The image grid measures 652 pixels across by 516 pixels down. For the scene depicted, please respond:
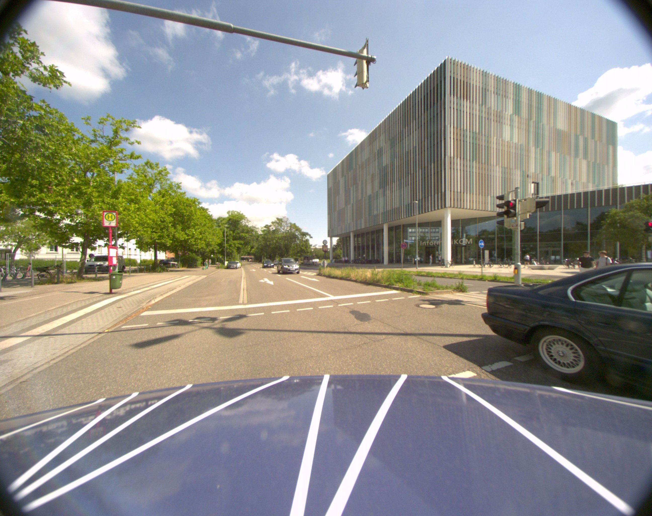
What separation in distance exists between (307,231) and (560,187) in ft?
197

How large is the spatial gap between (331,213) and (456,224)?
34.8 meters

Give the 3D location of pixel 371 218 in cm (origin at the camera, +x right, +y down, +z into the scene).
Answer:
(928, -893, 4834)

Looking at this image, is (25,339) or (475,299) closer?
(475,299)

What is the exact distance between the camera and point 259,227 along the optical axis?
65.4 meters

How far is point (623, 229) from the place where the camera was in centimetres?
1696

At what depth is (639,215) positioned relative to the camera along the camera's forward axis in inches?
639

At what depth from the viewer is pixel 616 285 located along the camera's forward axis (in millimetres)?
2380

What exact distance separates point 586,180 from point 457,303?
201 feet

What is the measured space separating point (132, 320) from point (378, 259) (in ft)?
154

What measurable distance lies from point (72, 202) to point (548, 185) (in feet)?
188

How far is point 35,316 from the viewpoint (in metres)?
6.28

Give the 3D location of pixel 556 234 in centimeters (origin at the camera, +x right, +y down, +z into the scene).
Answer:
(3318, -378, 3322)

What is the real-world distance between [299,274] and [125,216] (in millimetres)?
14287

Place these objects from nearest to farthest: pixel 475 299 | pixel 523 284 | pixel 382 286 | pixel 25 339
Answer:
pixel 523 284
pixel 475 299
pixel 25 339
pixel 382 286

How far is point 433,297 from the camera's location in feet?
29.0

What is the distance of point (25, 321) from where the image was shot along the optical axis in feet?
19.4

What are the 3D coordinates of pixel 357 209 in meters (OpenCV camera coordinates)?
(7.19, -11.97, 53.94)

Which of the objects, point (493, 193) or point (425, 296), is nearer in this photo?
point (425, 296)

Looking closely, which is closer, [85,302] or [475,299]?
[475,299]

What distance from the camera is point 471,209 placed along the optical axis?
31939 millimetres

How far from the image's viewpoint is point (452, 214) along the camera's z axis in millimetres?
35149

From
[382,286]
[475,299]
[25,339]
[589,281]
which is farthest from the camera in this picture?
[382,286]
